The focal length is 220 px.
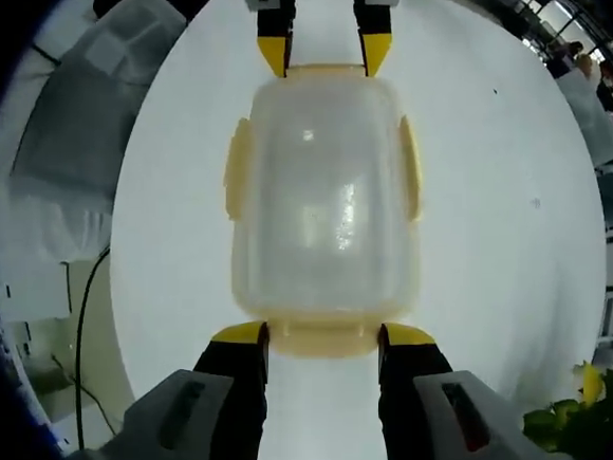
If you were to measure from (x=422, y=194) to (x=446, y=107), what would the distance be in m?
0.145

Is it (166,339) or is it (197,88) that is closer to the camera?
(166,339)

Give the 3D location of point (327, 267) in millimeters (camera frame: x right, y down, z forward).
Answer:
(15, 28, 165)

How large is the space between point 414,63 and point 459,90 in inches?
3.10

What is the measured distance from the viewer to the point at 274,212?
0.576 ft

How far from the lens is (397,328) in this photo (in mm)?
93

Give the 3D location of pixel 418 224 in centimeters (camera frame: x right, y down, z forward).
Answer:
(10.9, -0.5, 20.1)

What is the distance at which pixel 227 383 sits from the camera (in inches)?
2.31

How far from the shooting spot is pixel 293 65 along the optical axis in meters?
0.233

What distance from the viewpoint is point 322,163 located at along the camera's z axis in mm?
180

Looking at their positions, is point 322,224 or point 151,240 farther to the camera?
point 151,240

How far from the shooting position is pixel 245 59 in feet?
0.777

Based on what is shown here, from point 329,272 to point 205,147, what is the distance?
0.185m

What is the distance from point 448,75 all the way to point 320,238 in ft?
1.077

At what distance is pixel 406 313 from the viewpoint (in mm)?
189

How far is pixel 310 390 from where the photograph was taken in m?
0.180

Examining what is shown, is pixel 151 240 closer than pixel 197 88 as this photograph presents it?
Yes

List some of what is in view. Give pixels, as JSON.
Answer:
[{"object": "floor cable", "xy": [80, 318]}, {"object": "plant", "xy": [575, 408]}]
